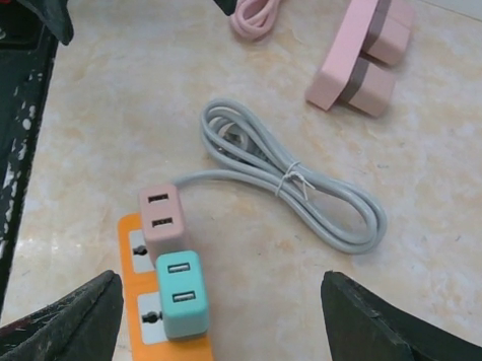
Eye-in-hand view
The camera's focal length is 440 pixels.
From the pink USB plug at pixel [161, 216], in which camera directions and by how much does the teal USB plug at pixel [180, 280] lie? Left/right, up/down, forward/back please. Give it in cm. 1.4 right, 3.6 down, 1.9 back
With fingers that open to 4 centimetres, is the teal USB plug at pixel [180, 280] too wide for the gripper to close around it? no
